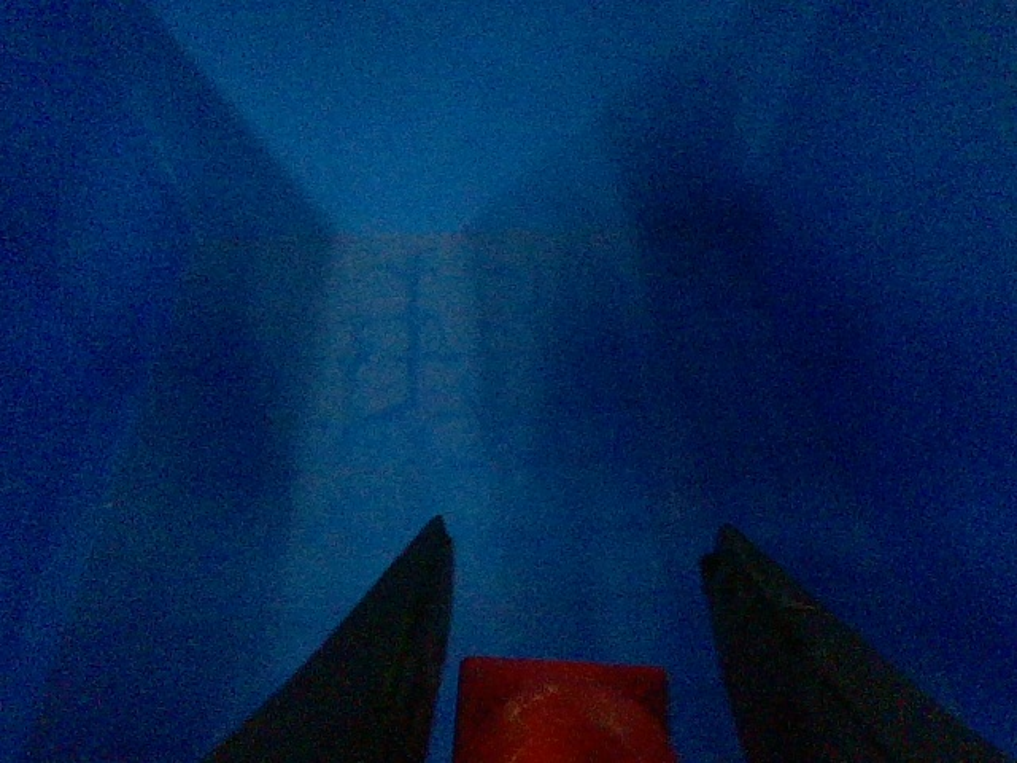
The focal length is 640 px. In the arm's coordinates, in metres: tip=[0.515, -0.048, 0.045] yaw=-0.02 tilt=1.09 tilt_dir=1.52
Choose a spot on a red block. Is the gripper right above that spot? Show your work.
Red block: pixel (560, 709)
Where the gripper would land: (521, 673)
Offset right in the image: about -0.004 m
Offset up in the image: about -0.026 m
Image right, in the arm's axes = (cos(yaw), sin(yaw)) = (cos(-0.02), sin(-0.02)) = (1.000, -0.020)
Image up, in the arm's axes = (-sin(yaw), cos(yaw)) = (0.020, 1.000)
Move = offset right * image right + offset up * image up = -0.004 * (1.000, -0.020) + (-0.026) * (0.020, 1.000) = (-0.005, -0.026) m
Goal = tip + move = (0.515, -0.048) + (-0.005, -0.026) = (0.510, -0.074) m
Distance to move = sqrt((-0.005)^2 + (-0.026)^2) = 0.026 m
Lined up (within 0.02 m)? 0.026 >= 0.02, so no
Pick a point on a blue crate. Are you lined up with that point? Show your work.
Blue crate: pixel (475, 237)
Where the gripper would land: (521, 673)
Offset right in the image: about -0.029 m
Offset up in the image: about 0.230 m
Image right, in the arm's axes = (cos(yaw), sin(yaw)) = (cos(-0.02), sin(-0.02)) = (1.000, -0.020)
Image up, in the arm's axes = (-sin(yaw), cos(yaw)) = (0.020, 1.000)
Move = offset right * image right + offset up * image up = -0.029 * (1.000, -0.020) + 0.230 * (0.020, 1.000) = (-0.024, 0.231) m
Goal = tip + move = (0.515, -0.048) + (-0.024, 0.231) = (0.491, 0.183) m
Distance to move = sqrt((-0.024)^2 + 0.231^2) = 0.232 m
Lined up (within 0.02 m)? 0.232 >= 0.02, so no
